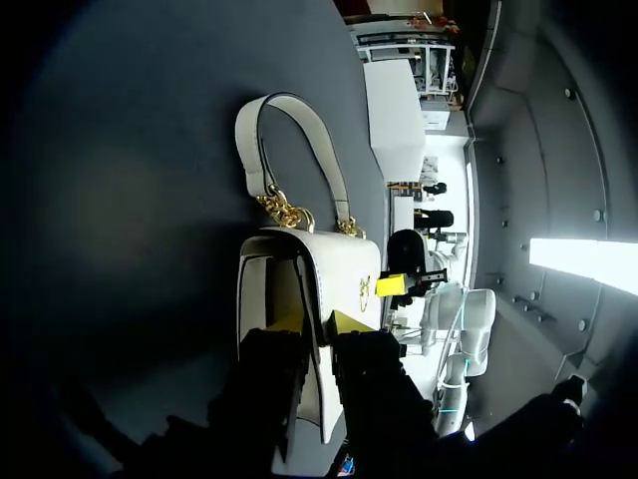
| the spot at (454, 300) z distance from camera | 14.9 in |
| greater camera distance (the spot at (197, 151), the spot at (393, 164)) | The spot at (393, 164) |
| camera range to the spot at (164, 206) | 2.8 in |
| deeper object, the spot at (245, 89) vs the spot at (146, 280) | The spot at (245, 89) |
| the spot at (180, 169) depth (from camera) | 3.0 in |
